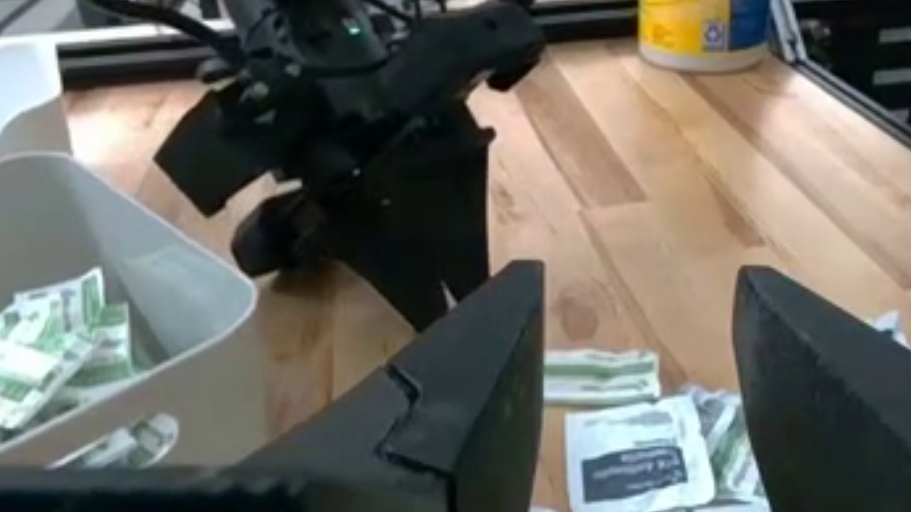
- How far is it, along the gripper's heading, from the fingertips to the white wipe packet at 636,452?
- 150 mm
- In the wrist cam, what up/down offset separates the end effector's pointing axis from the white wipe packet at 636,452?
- 139 mm down
